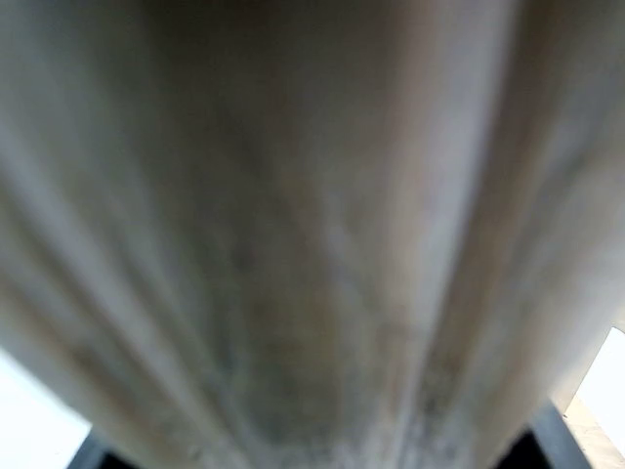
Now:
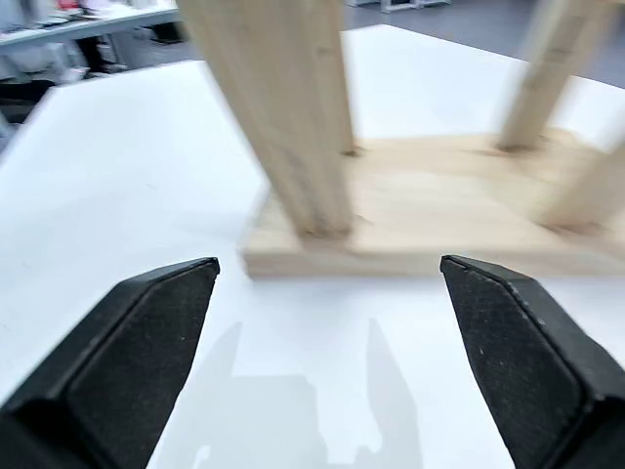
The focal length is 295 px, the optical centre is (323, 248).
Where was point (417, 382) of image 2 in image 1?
out of view
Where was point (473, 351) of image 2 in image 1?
on the gripper
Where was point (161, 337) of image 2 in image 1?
on the gripper
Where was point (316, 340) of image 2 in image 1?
out of view
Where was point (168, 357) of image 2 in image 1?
on the gripper
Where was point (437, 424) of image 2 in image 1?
out of view
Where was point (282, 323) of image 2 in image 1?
out of view
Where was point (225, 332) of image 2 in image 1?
out of view
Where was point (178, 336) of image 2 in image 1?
on the gripper
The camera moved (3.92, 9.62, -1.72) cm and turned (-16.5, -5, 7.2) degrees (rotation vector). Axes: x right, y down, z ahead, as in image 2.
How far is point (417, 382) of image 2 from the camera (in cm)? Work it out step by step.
In image 1: out of view, so can't triangulate
Estimated depth: about 13.8 cm
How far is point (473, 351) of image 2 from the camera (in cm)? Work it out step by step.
In image 1: it moves with the camera, so can't triangulate
Estimated depth: about 8.2 cm
